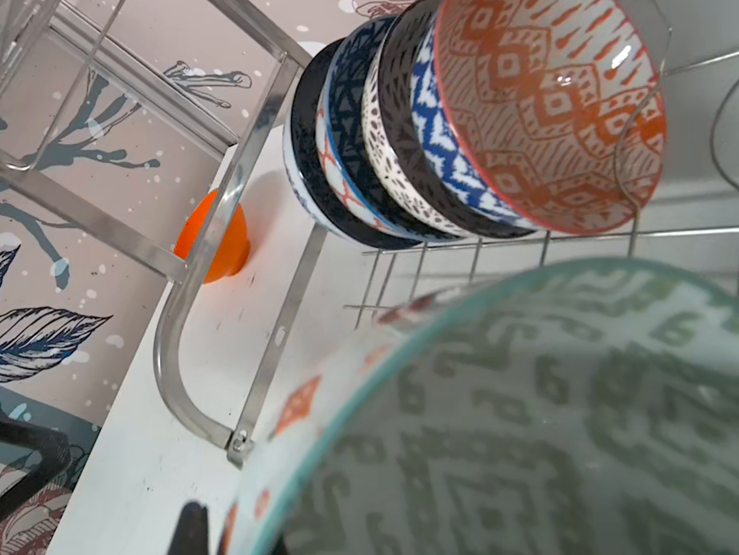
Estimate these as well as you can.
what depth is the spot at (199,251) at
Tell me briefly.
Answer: I'd say 29.0 centimetres.
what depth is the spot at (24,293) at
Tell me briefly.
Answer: I'd say 62.2 centimetres.
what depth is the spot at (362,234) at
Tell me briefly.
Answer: I'd say 28.2 centimetres.
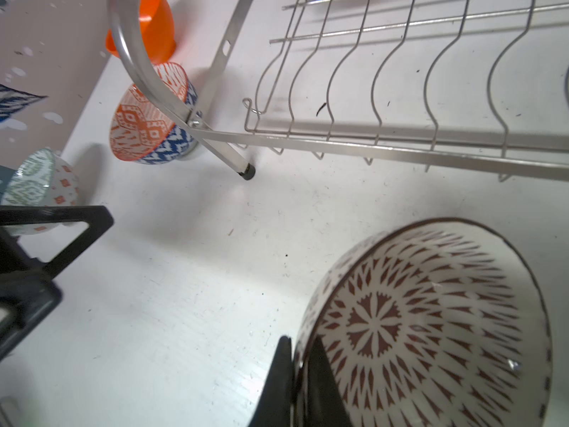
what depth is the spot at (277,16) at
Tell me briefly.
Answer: I'd say 30.4 centimetres.
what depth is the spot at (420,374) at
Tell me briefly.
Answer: I'd say 12.5 centimetres.
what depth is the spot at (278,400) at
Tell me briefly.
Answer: I'd say 6.4 centimetres.
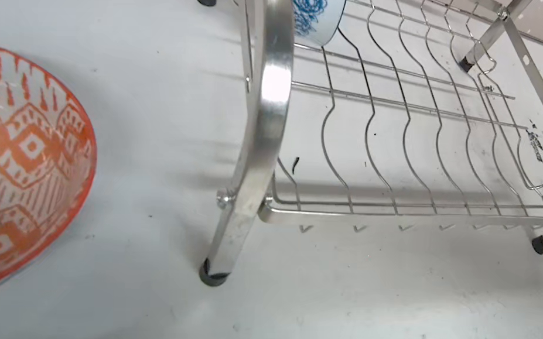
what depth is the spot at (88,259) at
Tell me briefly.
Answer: I'd say 23.8 centimetres.
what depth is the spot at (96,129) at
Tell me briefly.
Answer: I'd say 27.7 centimetres.
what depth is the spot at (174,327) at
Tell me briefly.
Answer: I'd say 23.1 centimetres.
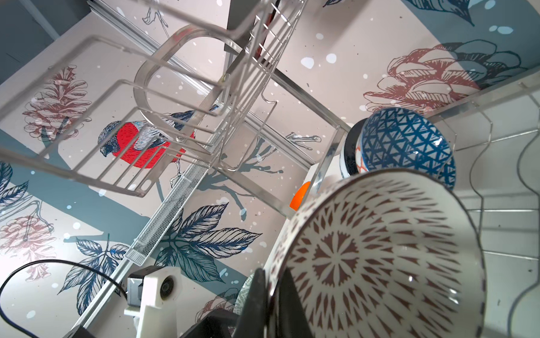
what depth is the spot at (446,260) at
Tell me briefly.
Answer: I'd say 11.7 centimetres.
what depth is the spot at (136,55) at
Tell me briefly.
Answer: I'd say 71.3 centimetres.
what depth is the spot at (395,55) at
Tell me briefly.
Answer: I'd say 36.7 centimetres.
